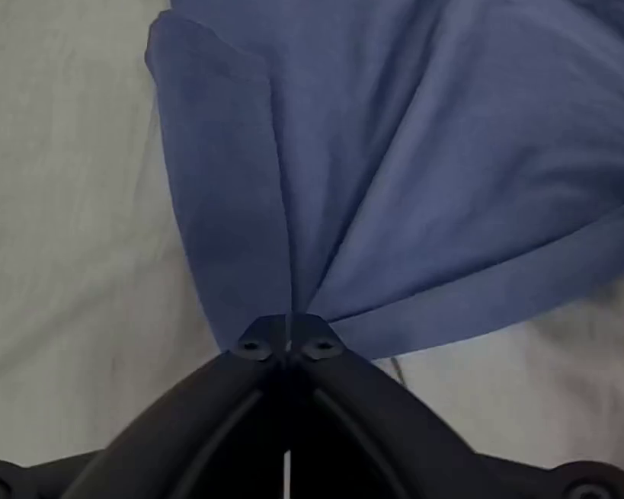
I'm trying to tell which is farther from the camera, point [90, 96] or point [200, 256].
Point [90, 96]

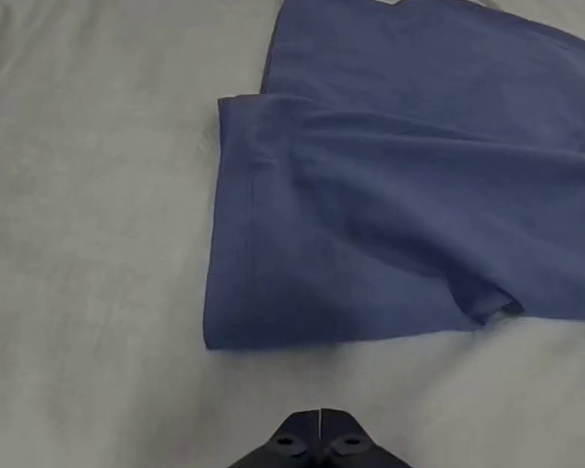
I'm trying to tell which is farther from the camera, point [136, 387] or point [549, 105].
Point [549, 105]

